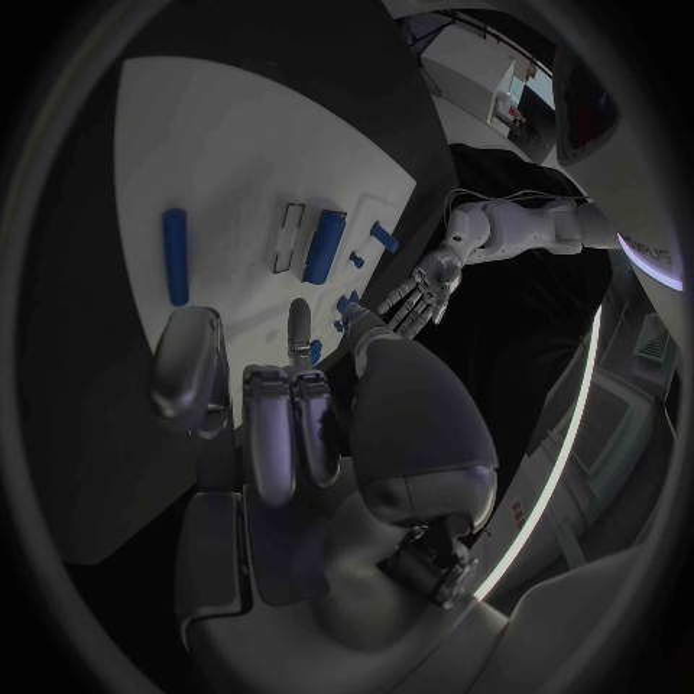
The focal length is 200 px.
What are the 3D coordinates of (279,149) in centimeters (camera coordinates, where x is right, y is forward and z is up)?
(-4.5, 10.7, 11.2)

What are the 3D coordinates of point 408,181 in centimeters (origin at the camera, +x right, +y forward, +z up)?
(11.4, 28.0, 22.9)

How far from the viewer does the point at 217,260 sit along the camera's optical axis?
128mm

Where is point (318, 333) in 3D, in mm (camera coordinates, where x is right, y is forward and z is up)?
(-45, 365, 19)

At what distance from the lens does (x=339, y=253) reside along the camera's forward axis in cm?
25.8

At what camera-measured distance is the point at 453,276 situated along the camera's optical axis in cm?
33.2

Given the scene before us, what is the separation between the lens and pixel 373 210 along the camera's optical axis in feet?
0.841

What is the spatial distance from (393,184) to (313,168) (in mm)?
175

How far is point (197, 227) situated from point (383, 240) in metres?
0.241

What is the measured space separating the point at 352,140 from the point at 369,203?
93 millimetres

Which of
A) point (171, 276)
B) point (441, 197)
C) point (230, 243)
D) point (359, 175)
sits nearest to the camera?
point (171, 276)

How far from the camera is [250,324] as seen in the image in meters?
0.198

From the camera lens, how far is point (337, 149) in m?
0.144

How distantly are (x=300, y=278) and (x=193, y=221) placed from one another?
13.7 cm

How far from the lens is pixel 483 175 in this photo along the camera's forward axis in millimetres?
818

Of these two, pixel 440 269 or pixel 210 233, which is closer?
pixel 210 233

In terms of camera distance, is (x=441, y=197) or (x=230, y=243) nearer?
(x=230, y=243)

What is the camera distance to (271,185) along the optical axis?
123 mm

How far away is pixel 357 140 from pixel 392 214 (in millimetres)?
176

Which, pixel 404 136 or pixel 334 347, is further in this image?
pixel 334 347

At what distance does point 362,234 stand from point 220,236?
21.0 cm

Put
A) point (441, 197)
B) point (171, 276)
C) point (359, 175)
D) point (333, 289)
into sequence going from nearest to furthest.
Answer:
1. point (171, 276)
2. point (359, 175)
3. point (333, 289)
4. point (441, 197)

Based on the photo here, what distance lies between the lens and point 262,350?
0.239m
